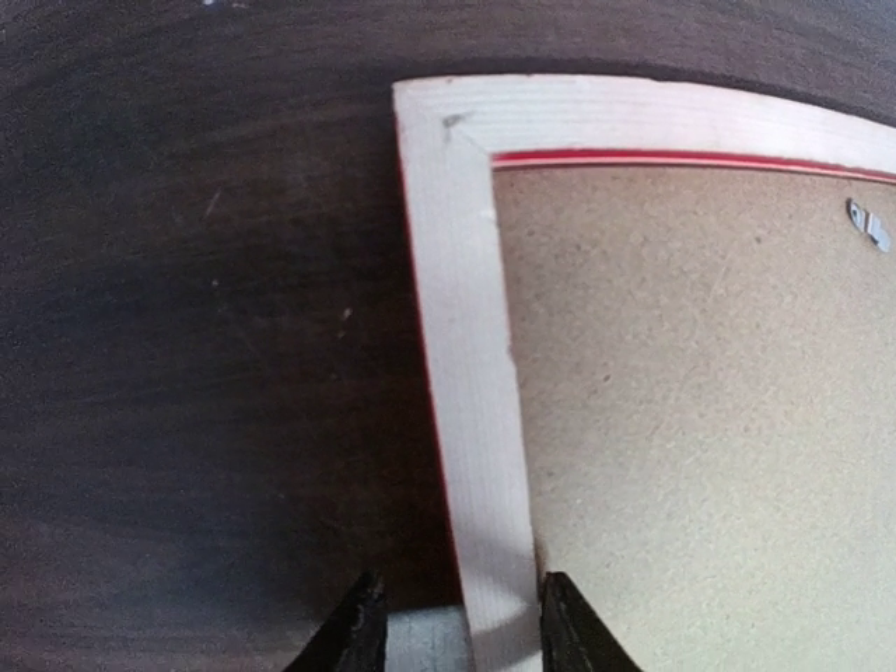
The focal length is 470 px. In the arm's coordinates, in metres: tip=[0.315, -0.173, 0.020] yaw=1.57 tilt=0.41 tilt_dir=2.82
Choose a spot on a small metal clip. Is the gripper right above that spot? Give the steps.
Small metal clip: pixel (860, 216)
Where the gripper would land: (464, 594)
Error right in the picture ≈ 0.120 m
Error up in the picture ≈ 0.093 m
Picture right, in the arm's axes = (cos(yaw), sin(yaw)) = (cos(1.57), sin(1.57)) = (0.001, 1.000)
Picture up, in the arm's axes = (-sin(yaw), cos(yaw)) = (-1.000, 0.001)
Move = error right × picture right + error up × picture up = 0.120 × (0.001, 1.000) + 0.093 × (-1.000, 0.001) = (-0.093, 0.120) m
Target = tip + move = (0.315, -0.173) + (-0.093, 0.120) = (0.222, -0.053) m
Length of the move = √((-0.093)² + 0.120²) = 0.152 m
Lined up (within 0.02 m)? 0.152 ≥ 0.02, so no
